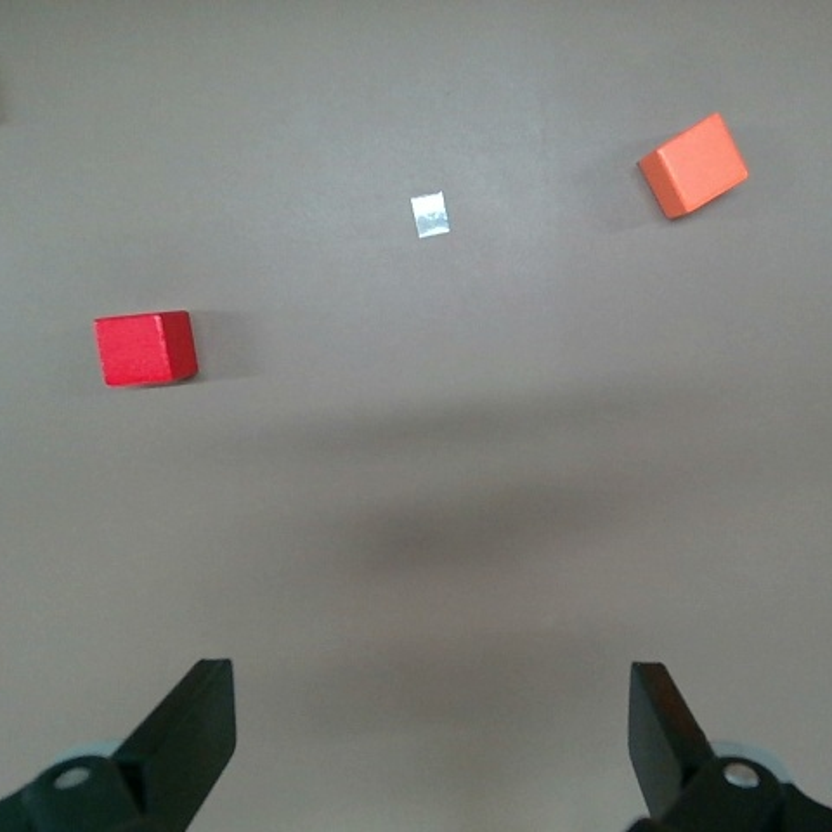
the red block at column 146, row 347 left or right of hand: left
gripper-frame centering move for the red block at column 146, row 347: left by 227mm, up by 89mm
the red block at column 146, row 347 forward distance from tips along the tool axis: 323mm
